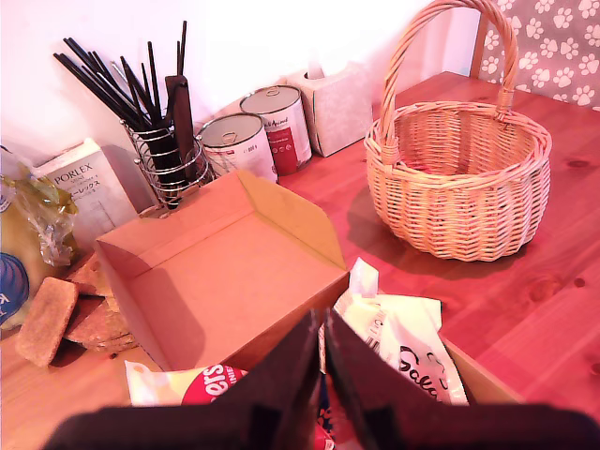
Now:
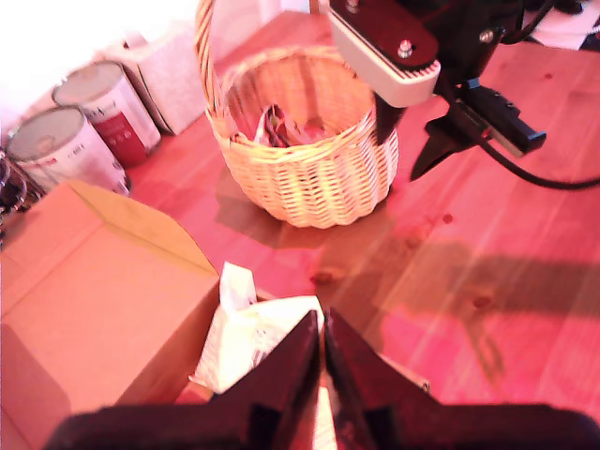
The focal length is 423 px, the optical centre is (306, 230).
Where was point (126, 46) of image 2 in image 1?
[306, 76]
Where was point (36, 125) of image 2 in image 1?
[224, 122]
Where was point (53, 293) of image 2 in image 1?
[206, 254]
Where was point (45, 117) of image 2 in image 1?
[232, 118]
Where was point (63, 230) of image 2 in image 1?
[223, 208]
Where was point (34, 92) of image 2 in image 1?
[227, 98]
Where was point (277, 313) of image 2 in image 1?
[397, 309]
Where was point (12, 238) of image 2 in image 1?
[185, 204]
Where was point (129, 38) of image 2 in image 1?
[311, 70]
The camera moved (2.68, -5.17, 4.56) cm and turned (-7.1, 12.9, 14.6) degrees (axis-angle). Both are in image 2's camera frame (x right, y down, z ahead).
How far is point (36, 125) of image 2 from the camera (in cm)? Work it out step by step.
In image 1: (224, 122)
Lens distortion: small
With the camera's turn undone = (224, 122) rotated by (7.1, -12.9, -14.6) degrees = (78, 93)
Disparity in x = 78 - 36 = 42 px
Pixels from centre = 78 - 306 = -228 px
Depth = (focal length * move right - pixels from centre * move ahead) / disparity = (423 * 2.68 - (-228) * 4.56) / 42 = (1133.64 - (-1039.68)) / 42 = 2173.32 / 42 = 51.7 cm
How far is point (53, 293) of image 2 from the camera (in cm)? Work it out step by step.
In image 1: (206, 254)
Lens distortion: small
With the camera's turn undone = (206, 254) rotated by (7.1, -12.9, -14.6) degrees = (103, 241)
Disparity in y = 241 - 293 = -52 px
Pixels from centre = 241 - 230 = 11 px
Depth = (focal length * move down - pixels from centre * move ahead) / disparity = (423 * (-5.17) - 11 * 4.56) / (-52) = (-2186.91 - 50.16) / (-52) = -2237.07 / (-52) = 43.0 cm
